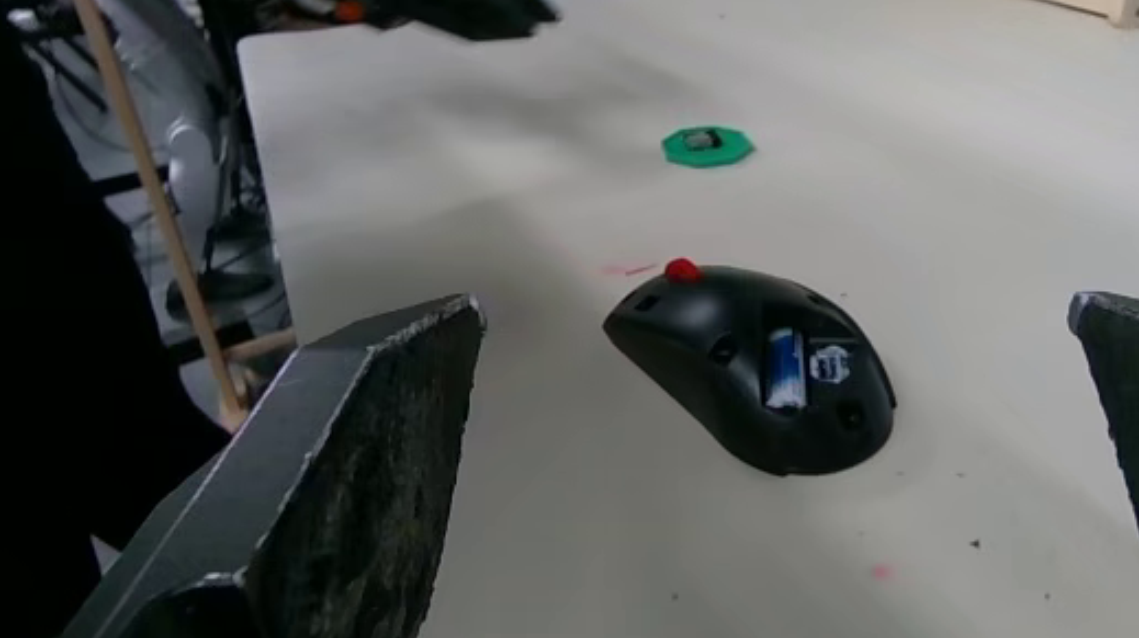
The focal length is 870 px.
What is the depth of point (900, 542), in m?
0.232
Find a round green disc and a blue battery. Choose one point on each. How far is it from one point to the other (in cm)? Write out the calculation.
Round green disc: at (698, 147), depth ~ 45.9 cm
Blue battery: at (786, 373), depth ~ 26.0 cm
Offset in the image plane ~ 9.7 cm
Depth offset = 45.9 - 26.0 = 19.9 cm
Total distance = sqrt(offset in the image plane**2 + depth offset**2) = sqrt(9.7**2 + 19.9**2) = 22.1 cm
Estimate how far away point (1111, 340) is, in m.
0.095
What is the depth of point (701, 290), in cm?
28.8
